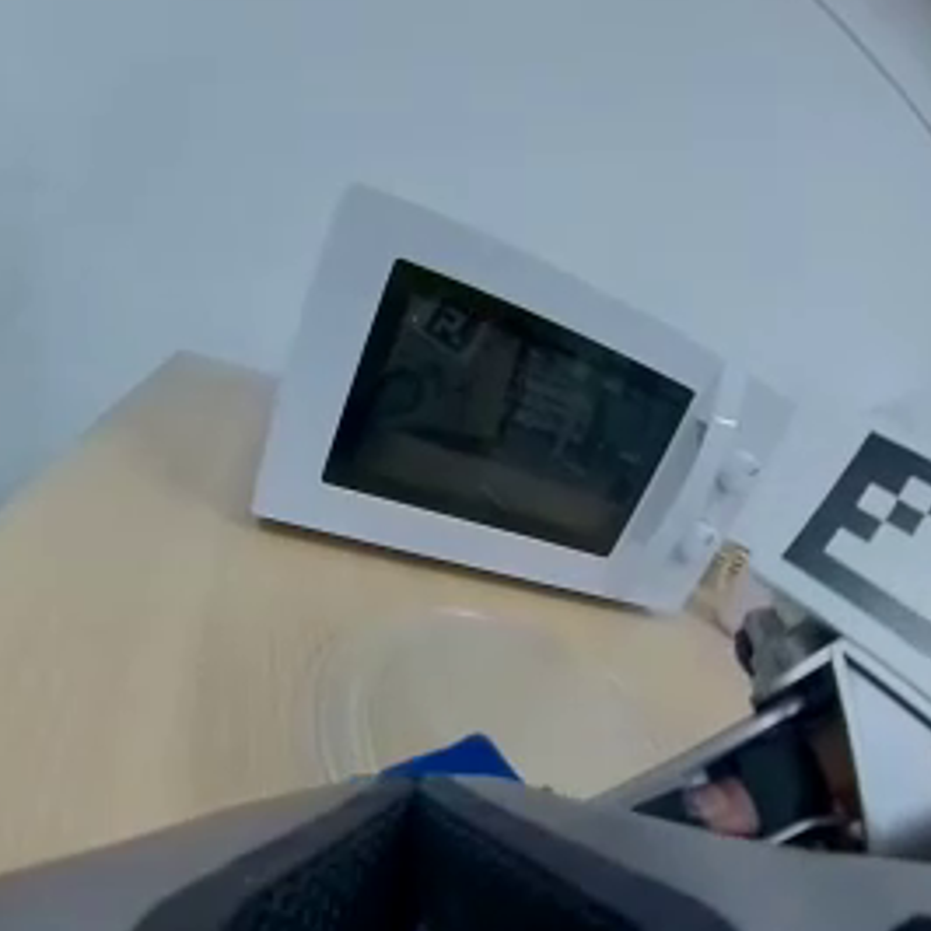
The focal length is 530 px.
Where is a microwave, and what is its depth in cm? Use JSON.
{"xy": [470, 407], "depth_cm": 38.4}
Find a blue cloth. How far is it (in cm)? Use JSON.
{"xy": [463, 757], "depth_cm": 18.1}
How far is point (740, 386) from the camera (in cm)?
40.7
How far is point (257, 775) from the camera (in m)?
0.210
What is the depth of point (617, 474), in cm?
43.4
